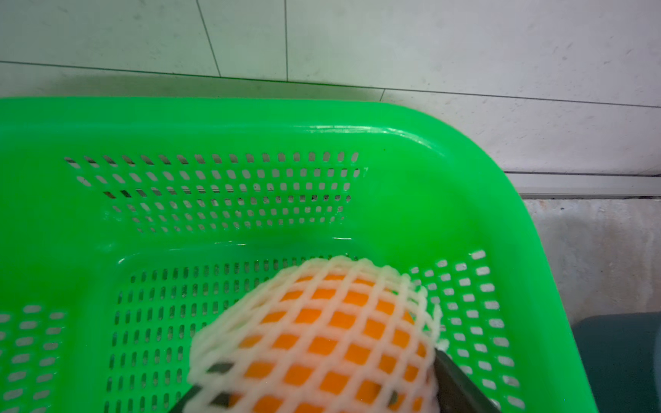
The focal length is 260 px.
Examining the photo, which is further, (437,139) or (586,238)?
(586,238)

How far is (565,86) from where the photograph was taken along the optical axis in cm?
16.2

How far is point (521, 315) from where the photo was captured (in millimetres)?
100

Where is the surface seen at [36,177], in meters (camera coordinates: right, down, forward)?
(-0.119, -0.011, 0.106)

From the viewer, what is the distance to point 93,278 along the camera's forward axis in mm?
156

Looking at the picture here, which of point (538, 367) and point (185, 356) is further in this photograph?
point (185, 356)

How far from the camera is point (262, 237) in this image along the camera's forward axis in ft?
0.589

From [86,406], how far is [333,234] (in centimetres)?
16.9

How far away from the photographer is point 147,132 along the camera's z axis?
10.3cm

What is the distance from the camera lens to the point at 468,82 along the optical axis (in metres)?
0.155

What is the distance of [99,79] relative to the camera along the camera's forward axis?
0.459 feet

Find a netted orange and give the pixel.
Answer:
(327, 343)

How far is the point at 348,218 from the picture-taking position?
0.575 ft

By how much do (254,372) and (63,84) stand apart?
17.9 cm

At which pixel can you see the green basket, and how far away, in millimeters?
[256, 126], 107 millimeters

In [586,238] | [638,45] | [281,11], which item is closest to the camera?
[281,11]

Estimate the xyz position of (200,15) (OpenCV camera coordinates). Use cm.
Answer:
(-5.7, -7.8, 11.5)

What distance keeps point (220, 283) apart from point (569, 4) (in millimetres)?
233

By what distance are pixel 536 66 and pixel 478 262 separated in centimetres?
11.5
